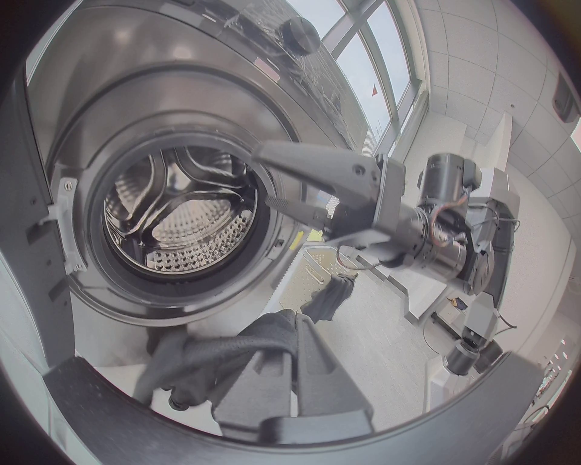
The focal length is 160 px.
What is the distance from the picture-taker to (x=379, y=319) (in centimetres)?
114.5

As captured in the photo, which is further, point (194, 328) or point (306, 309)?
point (306, 309)

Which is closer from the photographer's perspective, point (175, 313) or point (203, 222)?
point (175, 313)

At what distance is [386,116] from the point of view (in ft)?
4.808

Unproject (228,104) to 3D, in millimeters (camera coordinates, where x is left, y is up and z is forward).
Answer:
(73, 151, 146)

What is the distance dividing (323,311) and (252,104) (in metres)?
0.703

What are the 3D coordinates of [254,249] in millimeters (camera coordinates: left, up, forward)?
(80, -38, 343)

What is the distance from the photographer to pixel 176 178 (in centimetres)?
36.7

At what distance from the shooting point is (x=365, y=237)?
3.63 inches

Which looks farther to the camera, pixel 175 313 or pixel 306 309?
pixel 306 309

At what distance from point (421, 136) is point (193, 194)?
2.820 meters

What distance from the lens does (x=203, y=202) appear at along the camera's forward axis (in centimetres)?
48.9

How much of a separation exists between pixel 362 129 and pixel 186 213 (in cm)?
57.1

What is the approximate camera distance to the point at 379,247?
0.112 m

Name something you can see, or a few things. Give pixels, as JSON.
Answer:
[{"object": "cloth", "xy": [199, 358]}]

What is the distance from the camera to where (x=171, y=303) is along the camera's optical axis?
0.245m

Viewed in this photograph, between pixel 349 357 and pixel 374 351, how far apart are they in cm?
25.6

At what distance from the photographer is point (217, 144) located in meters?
0.165
